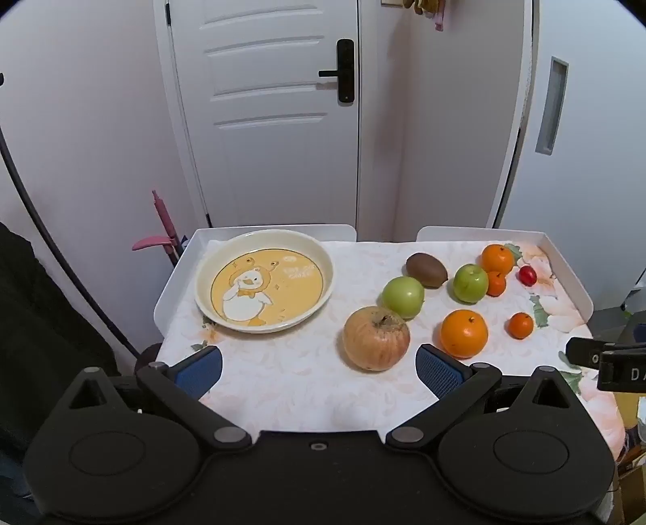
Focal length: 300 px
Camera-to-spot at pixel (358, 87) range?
40.7 inches.
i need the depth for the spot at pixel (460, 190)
26.5 inches.
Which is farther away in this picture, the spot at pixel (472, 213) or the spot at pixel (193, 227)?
The spot at pixel (193, 227).
